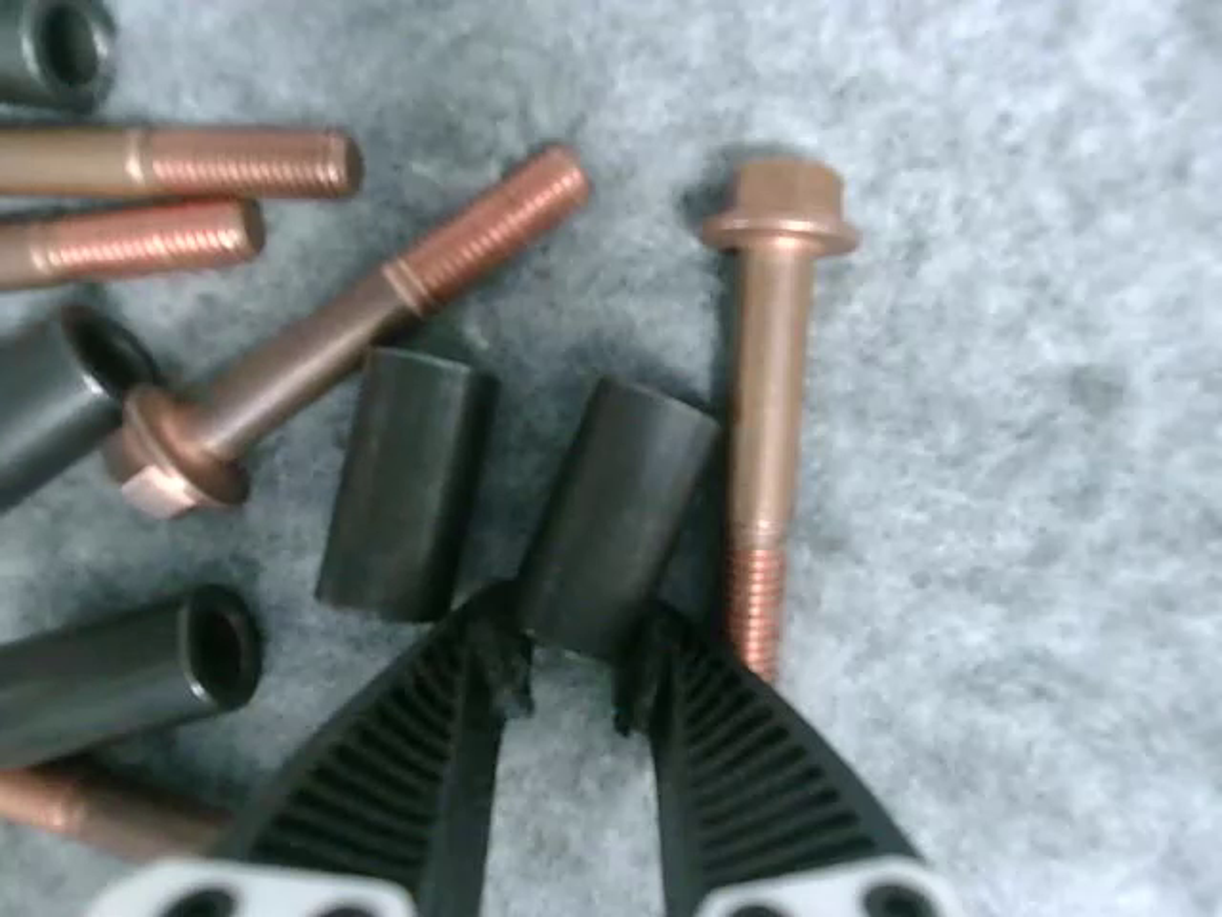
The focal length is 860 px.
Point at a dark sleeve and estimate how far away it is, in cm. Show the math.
Pixel: (623, 501)
Edge pixels: (561, 647), (665, 394)
Apparent span = sqrt((665 - 561)^2 + (647 - 394)^2) = 274 px
Real span ≈ 3.3 cm
Depth = focal length * real span / apparent span = 860 * 3.3 / 274 = 10.4 cm
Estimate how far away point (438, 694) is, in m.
0.10
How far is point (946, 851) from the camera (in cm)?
12.8
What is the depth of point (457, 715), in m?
0.10
